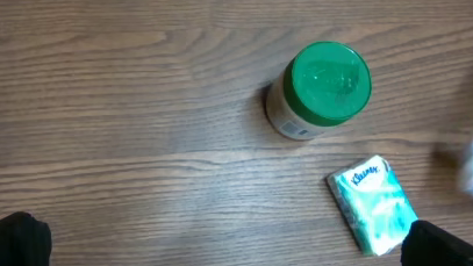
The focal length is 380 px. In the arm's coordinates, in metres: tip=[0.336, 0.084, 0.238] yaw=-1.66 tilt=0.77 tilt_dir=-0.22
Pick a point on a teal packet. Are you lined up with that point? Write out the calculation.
Teal packet: at (377, 209)
Where the gripper would land if lowered straight down: (185, 224)
Error right in the picture ≈ 0.163 m
Error up in the picture ≈ 0.013 m
Picture right, in the arm's axes = (cos(yaw), sin(yaw)) = (cos(-1.66), sin(-1.66)) = (-0.089, -0.996)
Picture up, in the arm's axes = (-sin(yaw), cos(yaw)) = (0.996, -0.089)
Move = error right × picture right + error up × picture up = 0.163 × (-0.089, -0.996) + 0.013 × (0.996, -0.089) = (-0.002, -0.164) m
Target = tip + move = (0.336, 0.084) + (-0.002, -0.164) = (0.334, -0.080) m
Length of the move = √((-0.002)² + (-0.164)²) = 0.164 m
Lined up (within 0.02 m)? 0.164 ≥ 0.02, so no
